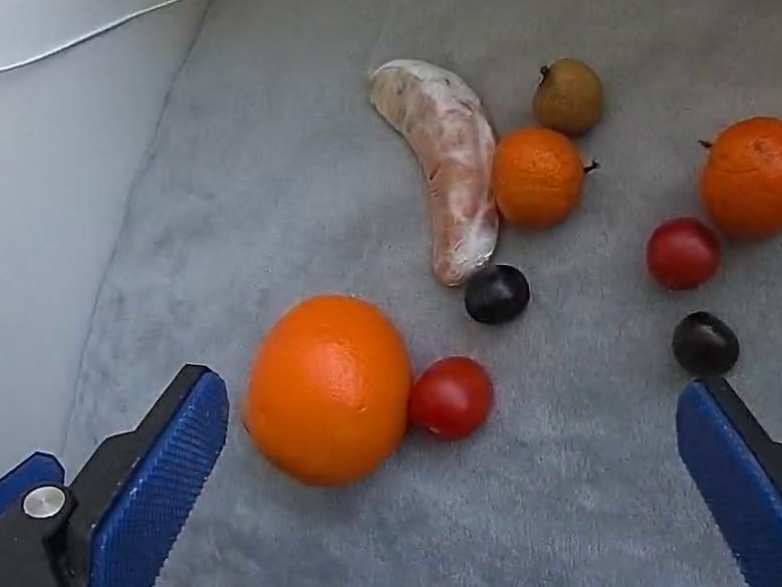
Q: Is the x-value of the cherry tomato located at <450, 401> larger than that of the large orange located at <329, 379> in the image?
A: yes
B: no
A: A
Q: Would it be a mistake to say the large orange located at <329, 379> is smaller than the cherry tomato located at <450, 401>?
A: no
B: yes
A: B
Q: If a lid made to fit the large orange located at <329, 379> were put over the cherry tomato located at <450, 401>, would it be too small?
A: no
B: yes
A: A
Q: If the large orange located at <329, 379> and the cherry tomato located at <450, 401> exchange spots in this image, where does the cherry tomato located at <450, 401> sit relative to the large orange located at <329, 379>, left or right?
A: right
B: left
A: B
